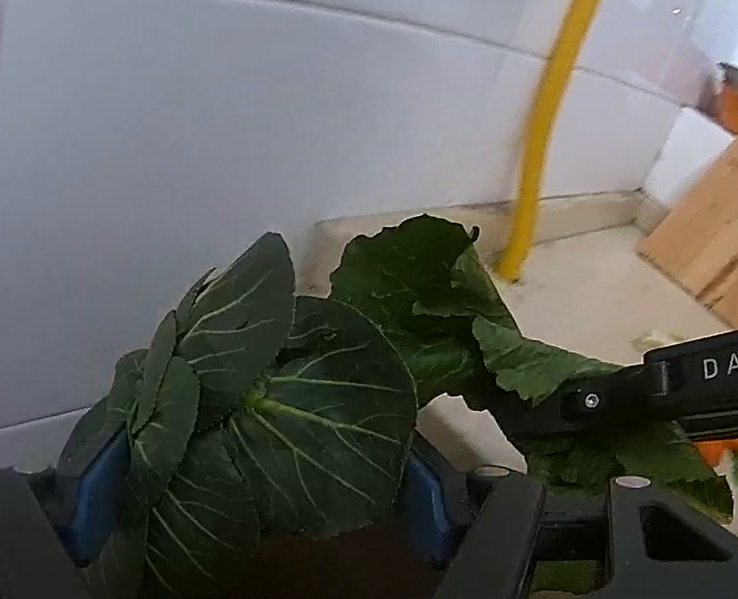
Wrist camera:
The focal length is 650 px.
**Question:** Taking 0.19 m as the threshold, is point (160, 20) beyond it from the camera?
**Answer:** Yes.

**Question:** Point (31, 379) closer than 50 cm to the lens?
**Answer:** Yes.

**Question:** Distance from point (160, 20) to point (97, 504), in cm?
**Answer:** 20.6 cm.

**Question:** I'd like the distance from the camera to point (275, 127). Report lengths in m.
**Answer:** 0.320 m.

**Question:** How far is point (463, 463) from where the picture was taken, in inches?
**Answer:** 13.5 in.

